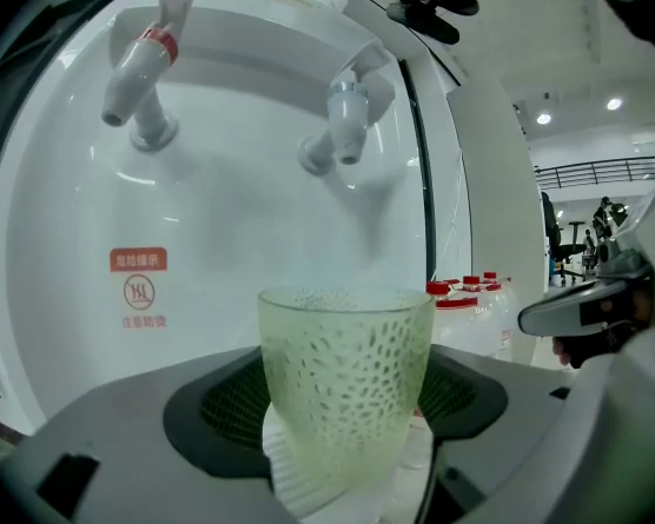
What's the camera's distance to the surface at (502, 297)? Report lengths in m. 0.593m
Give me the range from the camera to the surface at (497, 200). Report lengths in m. 0.725m
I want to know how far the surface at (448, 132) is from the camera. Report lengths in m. 0.922m
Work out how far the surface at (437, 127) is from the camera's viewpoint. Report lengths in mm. 985mm
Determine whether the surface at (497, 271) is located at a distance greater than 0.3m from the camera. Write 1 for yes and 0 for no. 1
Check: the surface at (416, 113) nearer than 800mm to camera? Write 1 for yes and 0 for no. 0
